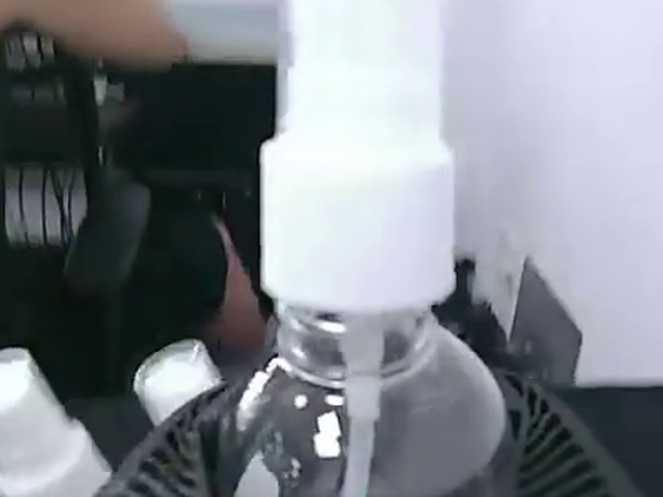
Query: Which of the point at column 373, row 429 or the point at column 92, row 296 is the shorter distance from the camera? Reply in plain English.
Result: Between the point at column 373, row 429 and the point at column 92, row 296, the one closer to the camera is the point at column 373, row 429.
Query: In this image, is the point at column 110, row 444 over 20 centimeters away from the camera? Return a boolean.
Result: true
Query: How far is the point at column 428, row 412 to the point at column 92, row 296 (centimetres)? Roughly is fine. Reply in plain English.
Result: In the real scene, the point at column 428, row 412 and the point at column 92, row 296 are separated by 80 centimeters, point to point.
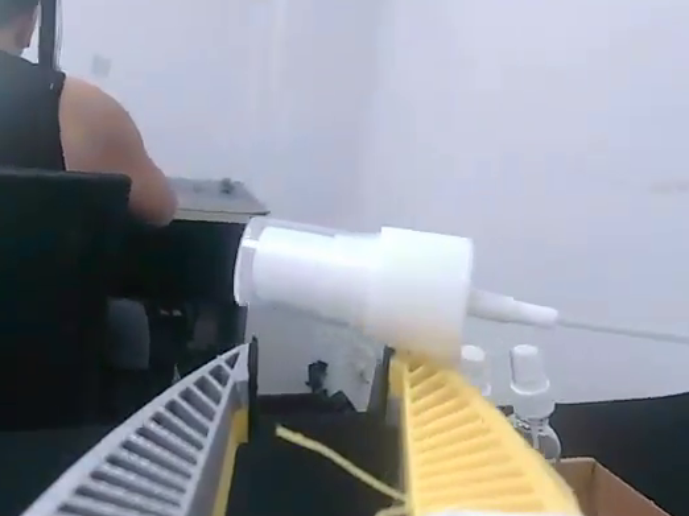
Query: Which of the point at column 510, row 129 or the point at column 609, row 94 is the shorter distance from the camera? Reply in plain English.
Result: Between the point at column 510, row 129 and the point at column 609, row 94, the one closer to the camera is the point at column 609, row 94.
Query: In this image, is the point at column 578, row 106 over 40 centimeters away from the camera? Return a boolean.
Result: true
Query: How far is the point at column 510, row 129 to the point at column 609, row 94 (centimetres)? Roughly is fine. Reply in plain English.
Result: In the real scene, the point at column 510, row 129 and the point at column 609, row 94 are separated by 23 centimeters, point to point.
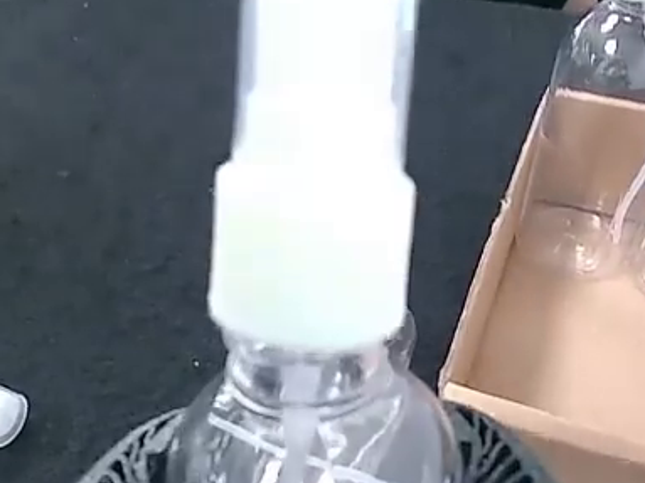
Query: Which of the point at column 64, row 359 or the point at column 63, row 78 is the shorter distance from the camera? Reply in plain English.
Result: Between the point at column 64, row 359 and the point at column 63, row 78, the one closer to the camera is the point at column 64, row 359.
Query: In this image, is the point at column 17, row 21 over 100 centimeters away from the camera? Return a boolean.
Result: false
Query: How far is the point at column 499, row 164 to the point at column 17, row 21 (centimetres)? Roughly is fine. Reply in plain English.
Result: In the real scene, the point at column 499, row 164 and the point at column 17, row 21 are separated by 27 centimeters, point to point.
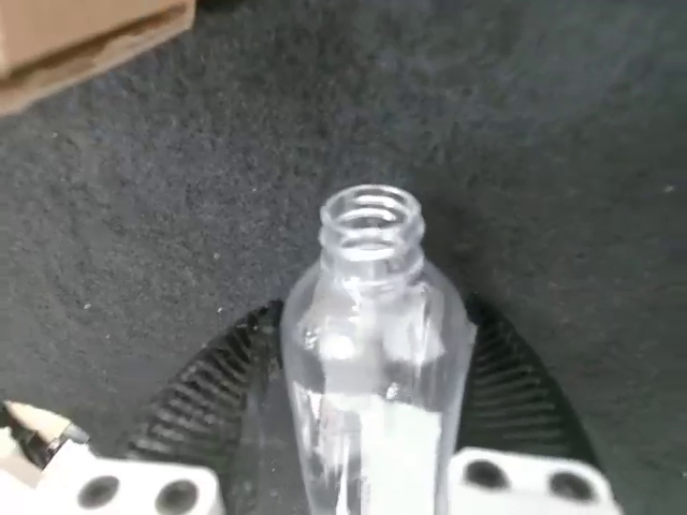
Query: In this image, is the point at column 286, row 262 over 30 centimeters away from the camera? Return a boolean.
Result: false
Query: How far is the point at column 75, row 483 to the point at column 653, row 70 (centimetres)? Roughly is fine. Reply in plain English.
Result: In the real scene, the point at column 75, row 483 and the point at column 653, row 70 are separated by 12 centimeters, point to point.
